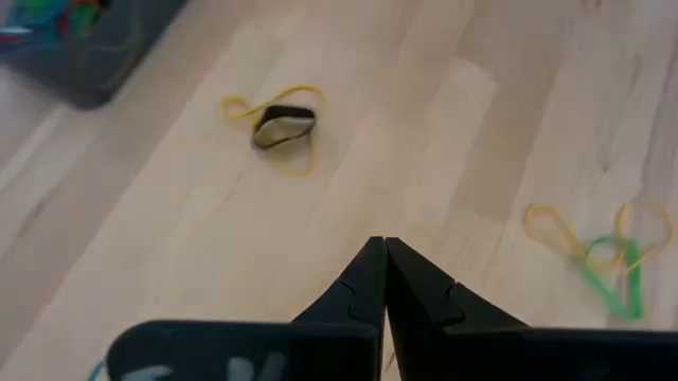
closer: pixel (608, 257) or pixel (459, 35) - Pixel (608, 257).
depth to pixel (448, 145) - 29.0 centimetres.
pixel (355, 30) distance to camera - 31.8 centimetres.
true distance pixel (355, 30) to pixel (536, 274) - 26.1 centimetres.
pixel (142, 179) range from camera - 26.9 centimetres.
distance pixel (448, 145) to pixel (430, 139) - 1.6 centimetres.
